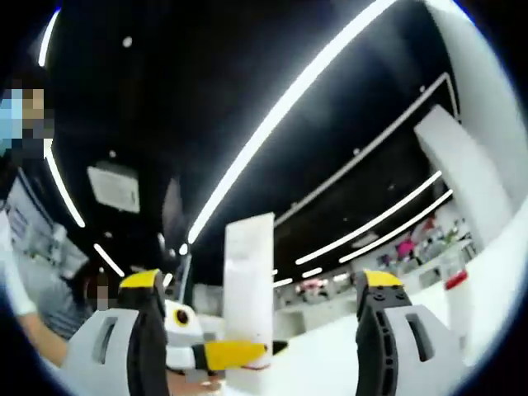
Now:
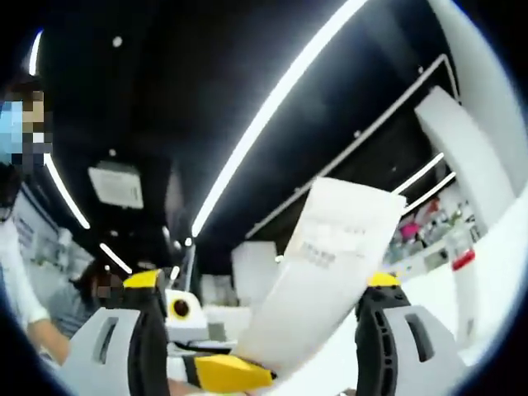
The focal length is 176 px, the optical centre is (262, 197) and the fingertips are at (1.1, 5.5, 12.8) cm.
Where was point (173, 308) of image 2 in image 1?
[175, 315]
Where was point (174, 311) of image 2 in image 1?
[176, 318]
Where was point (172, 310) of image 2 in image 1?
[174, 316]
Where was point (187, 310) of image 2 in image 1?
[187, 318]
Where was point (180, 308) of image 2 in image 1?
[182, 316]
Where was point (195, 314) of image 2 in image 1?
[193, 322]
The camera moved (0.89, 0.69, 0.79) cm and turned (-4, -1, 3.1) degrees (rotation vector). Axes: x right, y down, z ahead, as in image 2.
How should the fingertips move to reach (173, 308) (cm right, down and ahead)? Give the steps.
In image 1: (175, 315)
Lens distortion: too large to triangulate
Depth by eye ≈ 14.2 cm
Right of the camera ≈ -9.5 cm
Down from the camera ≈ 11.9 cm
From the fingertips = (right, down, depth) − fingertips = (-9.5, 11.9, 14.2) − (1.1, 5.5, 12.8) = (-10.6, 6.4, 1.4) cm
If I closed now, would that point be between the fingertips? no
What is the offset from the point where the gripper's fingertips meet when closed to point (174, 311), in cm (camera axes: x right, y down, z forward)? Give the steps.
In image 1: (176, 318)
Lens distortion: significant, but it mostly cancels in the depth
Corrected for the turn = (176, 318) rotated by (4, 1, -3.1) degrees = (189, 304)
Disparity in x = 189 − 174 = 15 px
Pixels from centre = 189 − 262 = -73 px
Depth = (focal length × move right − pixels from centre × move ahead) ÷ disparity = (176 × 0.89 − (-73) × 0.79) ÷ 15 = (156.64 − (-57.67)) ÷ 15 = 214.31 ÷ 15 = 14.3 cm
Right of the camera ≈ -9.6 cm
Down from the camera ≈ 12.5 cm
From the fingertips = (right, down, depth) − fingertips = (-9.6, 12.5, 14.3) − (1.1, 5.5, 12.8) = (-10.7, 7.0, 1.5) cm
If I closed now, would that point be between the fingertips? no
